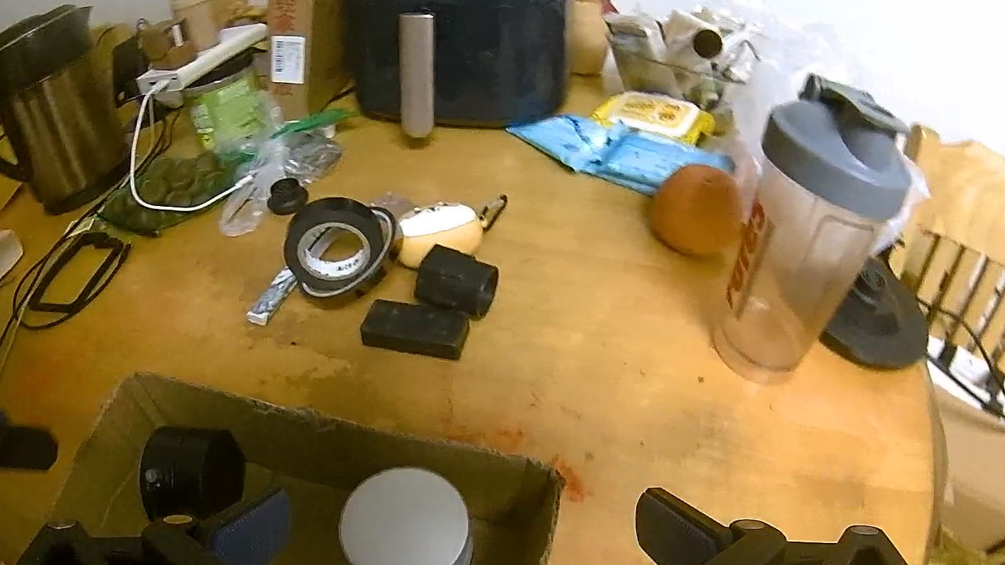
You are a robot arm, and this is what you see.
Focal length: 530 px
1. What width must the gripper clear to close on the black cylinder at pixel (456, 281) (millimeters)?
55 millimeters
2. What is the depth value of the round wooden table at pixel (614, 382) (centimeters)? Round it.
34 centimeters
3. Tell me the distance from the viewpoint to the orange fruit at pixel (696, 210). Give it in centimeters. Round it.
38 centimeters
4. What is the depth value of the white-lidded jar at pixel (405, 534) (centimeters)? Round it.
21 centimeters
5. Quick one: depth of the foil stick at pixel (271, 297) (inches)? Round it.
15 inches
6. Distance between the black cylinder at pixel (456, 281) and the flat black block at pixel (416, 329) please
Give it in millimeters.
41 millimeters
